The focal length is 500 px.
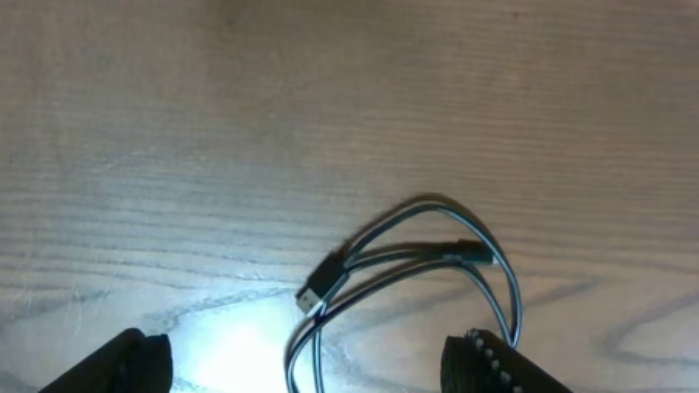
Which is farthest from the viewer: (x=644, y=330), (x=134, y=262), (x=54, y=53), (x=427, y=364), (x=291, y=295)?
(x=644, y=330)

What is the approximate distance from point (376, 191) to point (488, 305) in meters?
0.105

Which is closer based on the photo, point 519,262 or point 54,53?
point 54,53

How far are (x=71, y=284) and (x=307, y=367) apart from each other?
0.462 feet

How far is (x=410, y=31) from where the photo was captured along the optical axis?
0.282 metres

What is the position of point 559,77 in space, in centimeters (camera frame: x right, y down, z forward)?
(12.6, -7.2, 31.0)

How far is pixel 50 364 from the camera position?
10.23 inches

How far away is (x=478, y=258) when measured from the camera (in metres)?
0.312

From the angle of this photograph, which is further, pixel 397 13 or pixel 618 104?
pixel 618 104

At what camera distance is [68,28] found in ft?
0.777

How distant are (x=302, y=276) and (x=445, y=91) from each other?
135 mm

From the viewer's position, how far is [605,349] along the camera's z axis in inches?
13.80

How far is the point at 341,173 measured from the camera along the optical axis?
0.285 metres

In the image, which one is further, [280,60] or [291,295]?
[291,295]

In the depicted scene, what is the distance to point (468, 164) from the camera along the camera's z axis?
11.98 inches

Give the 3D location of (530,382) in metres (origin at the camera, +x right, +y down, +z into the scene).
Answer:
(0.026, 0.027, 0.076)

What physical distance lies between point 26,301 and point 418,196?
0.223 m

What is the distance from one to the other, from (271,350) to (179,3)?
19.8cm

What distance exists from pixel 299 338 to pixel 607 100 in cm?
23.9

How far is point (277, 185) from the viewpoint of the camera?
0.277 metres

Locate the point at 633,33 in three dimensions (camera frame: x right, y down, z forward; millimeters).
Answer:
(175, -101, 319)

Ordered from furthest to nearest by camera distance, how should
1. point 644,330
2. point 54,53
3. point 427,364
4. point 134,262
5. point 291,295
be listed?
point 644,330 → point 427,364 → point 291,295 → point 134,262 → point 54,53

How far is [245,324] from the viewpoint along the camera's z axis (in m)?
0.285
